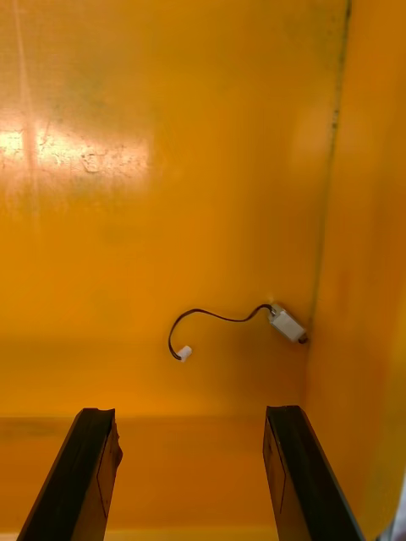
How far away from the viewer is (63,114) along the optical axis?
161 millimetres

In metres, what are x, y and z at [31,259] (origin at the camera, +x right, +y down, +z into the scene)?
(-0.088, -0.001, 0.179)

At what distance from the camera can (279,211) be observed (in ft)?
0.575

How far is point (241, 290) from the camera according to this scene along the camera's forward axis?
0.187 metres

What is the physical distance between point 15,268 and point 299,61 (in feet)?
0.588

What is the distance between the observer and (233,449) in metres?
0.188

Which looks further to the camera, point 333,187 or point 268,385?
point 268,385

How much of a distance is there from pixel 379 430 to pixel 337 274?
2.80 inches

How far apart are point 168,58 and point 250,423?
0.686 feet

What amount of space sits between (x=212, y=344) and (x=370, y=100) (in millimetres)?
144

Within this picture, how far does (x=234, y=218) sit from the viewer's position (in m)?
0.176

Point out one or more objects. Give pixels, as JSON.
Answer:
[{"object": "black cable", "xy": [224, 319]}]

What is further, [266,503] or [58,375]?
[58,375]

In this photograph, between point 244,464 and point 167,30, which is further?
point 244,464

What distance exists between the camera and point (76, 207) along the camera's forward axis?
0.172 m

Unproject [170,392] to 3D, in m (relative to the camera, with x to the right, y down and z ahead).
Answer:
(-0.015, 0.080, 0.203)

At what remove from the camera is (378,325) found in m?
0.133

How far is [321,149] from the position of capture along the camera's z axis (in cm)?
16.7
